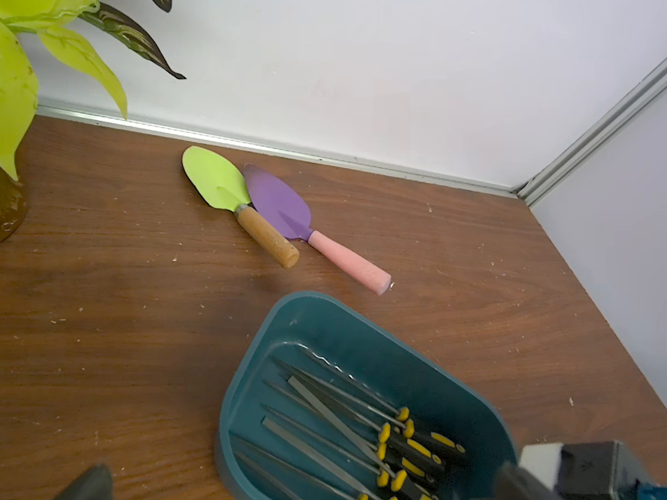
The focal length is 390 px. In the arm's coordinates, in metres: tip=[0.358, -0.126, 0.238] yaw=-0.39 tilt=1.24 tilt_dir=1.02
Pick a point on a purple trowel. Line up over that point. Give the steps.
Purple trowel: at (277, 200)
Going straight down, the gripper lands: below the picture
Error right in the picture: about 0.063 m
Error up in the picture: about 0.336 m
Picture right, in the arm's axes = (cos(yaw), sin(yaw)) = (cos(-0.39), sin(-0.39)) = (0.925, -0.380)
Picture up, in the arm's axes = (-sin(yaw), cos(yaw)) = (0.380, 0.925)
Move = error right * picture right + error up * picture up = 0.063 * (0.925, -0.380) + 0.336 * (0.380, 0.925) = (0.186, 0.287) m
New position = tip + move = (0.358, -0.126) + (0.186, 0.287) = (0.544, 0.161) m
Length of the move = sqrt(0.186^2 + 0.287^2) = 0.342 m
Lined up before the move (within 0.02 m)? 0.342 >= 0.02, so no
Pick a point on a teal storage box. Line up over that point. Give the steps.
Teal storage box: at (312, 321)
Going straight down, the gripper lands: below the picture
Error right in the picture: about 0.093 m
Error up in the picture: about 0.170 m
Picture right, in the arm's axes = (cos(yaw), sin(yaw)) = (cos(-0.39), sin(-0.39)) = (0.925, -0.380)
Picture up, in the arm's axes = (-sin(yaw), cos(yaw)) = (0.380, 0.925)
Move = error right * picture right + error up * picture up = 0.093 * (0.925, -0.380) + 0.170 * (0.380, 0.925) = (0.151, 0.122) m
New position = tip + move = (0.358, -0.126) + (0.151, 0.122) = (0.509, -0.004) m
Length of the move = sqrt(0.151^2 + 0.122^2) = 0.194 m
Lined up before the move (within 0.02 m)? 0.194 >= 0.02, so no
